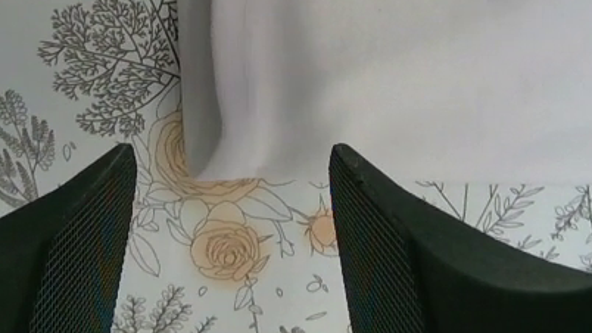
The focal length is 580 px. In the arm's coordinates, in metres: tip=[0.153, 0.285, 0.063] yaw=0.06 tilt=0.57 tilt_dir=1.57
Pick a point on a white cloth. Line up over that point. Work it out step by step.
White cloth: pixel (449, 8)
Going straight down, the gripper lands at: (227, 95)
Error right in the picture ≈ 0.073 m
Error up in the picture ≈ 0.030 m
Picture right, in the arm's axes = (cos(yaw), sin(yaw)) = (cos(0.06), sin(0.06)) = (0.998, 0.060)
Picture up, in the arm's axes = (-sin(yaw), cos(yaw)) = (-0.060, 0.998)
Move = error right × picture right + error up × picture up = 0.073 × (0.998, 0.060) + 0.030 × (-0.060, 0.998) = (0.071, 0.034) m
New position = tip + move = (0.153, 0.285) + (0.071, 0.034) = (0.224, 0.319) m
Distance to move = √(0.071² + 0.034²) = 0.079 m
Lined up before moving (within 0.02 m)? 0.079 ≥ 0.02, so no
